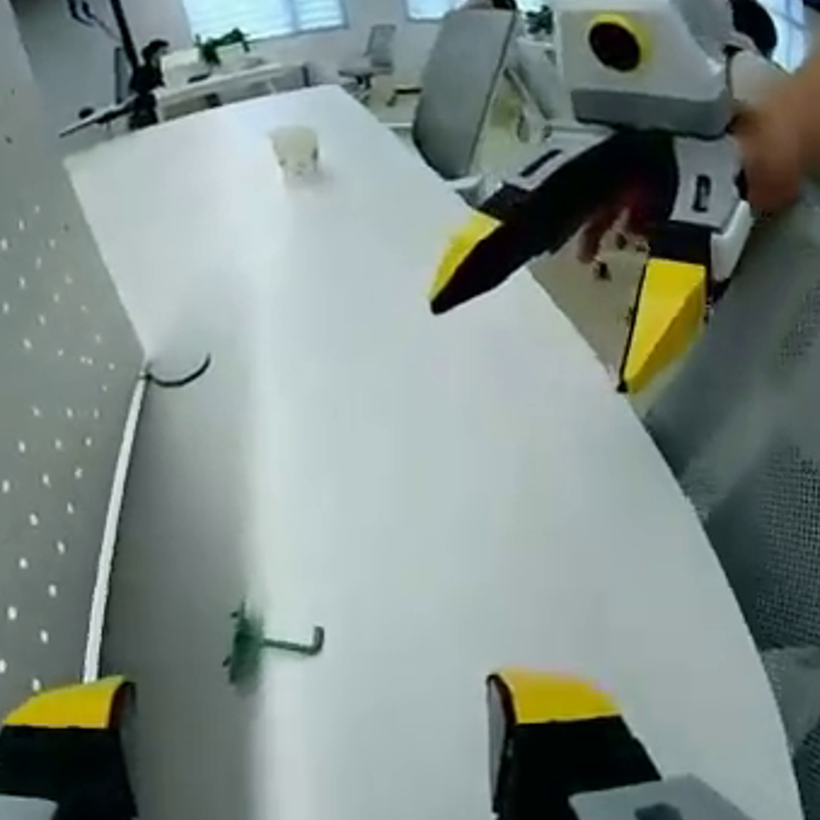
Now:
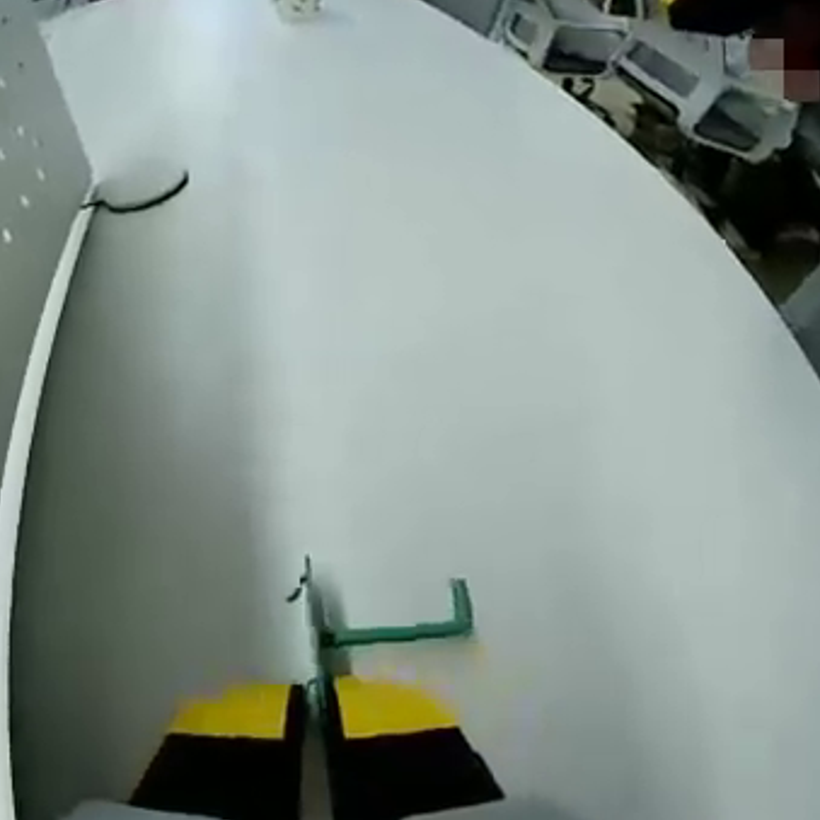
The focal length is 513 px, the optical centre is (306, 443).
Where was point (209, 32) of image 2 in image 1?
[229, 196]
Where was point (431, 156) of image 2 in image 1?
[376, 335]
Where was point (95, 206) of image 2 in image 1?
[146, 379]
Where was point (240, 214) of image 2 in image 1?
[243, 391]
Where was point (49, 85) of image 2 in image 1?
[111, 295]
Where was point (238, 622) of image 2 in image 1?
[227, 633]
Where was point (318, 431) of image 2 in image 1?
[277, 534]
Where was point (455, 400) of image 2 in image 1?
[357, 515]
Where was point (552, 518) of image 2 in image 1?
[405, 581]
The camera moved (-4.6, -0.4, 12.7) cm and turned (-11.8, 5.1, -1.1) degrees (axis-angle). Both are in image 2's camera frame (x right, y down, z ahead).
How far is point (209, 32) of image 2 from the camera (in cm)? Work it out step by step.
Same point in image 1: (229, 196)
Lens distortion: too large to triangulate
Depth ≈ 47.0 cm
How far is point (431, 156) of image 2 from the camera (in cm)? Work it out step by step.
Same point in image 1: (376, 335)
Lens distortion: too large to triangulate
Depth ≈ 24.6 cm
